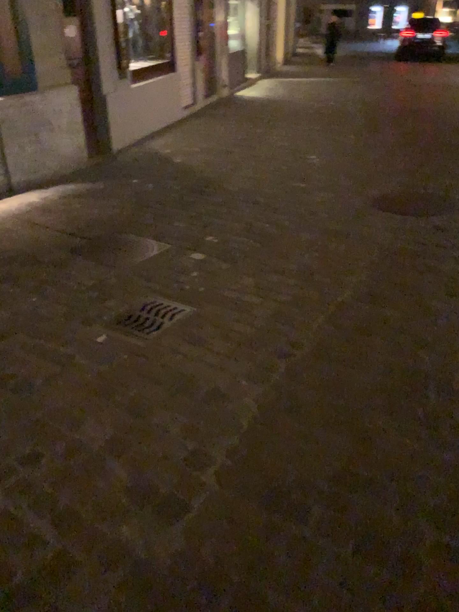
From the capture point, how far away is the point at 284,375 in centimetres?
220

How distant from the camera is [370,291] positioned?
288 cm

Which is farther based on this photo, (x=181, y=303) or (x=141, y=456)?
(x=181, y=303)

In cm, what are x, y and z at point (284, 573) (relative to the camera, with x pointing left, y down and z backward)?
(-15, 74, -138)

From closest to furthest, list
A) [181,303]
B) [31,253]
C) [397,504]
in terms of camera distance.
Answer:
[397,504] < [181,303] < [31,253]

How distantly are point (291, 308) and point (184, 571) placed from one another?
1.57m

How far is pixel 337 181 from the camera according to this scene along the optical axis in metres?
5.00

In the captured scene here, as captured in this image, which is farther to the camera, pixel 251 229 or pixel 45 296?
pixel 251 229

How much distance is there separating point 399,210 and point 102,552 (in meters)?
3.56

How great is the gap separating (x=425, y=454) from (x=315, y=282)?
1413 millimetres

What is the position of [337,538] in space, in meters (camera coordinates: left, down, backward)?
(-0.31, 0.69, -1.48)

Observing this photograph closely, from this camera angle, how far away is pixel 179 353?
7.76 feet

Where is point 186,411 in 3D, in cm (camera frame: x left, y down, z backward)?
(16, 44, -199)

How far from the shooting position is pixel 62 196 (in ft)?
14.7

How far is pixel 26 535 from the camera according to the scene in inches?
58.9

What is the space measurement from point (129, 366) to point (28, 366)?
0.45 metres

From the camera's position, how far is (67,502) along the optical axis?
1.60 metres

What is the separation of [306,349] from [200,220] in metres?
1.95

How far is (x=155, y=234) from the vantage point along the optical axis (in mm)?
3752

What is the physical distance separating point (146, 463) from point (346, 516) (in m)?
0.68

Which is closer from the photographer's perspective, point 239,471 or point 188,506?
point 188,506

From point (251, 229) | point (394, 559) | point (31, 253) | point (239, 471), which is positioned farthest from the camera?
point (251, 229)

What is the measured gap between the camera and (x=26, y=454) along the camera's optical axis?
1.79 meters
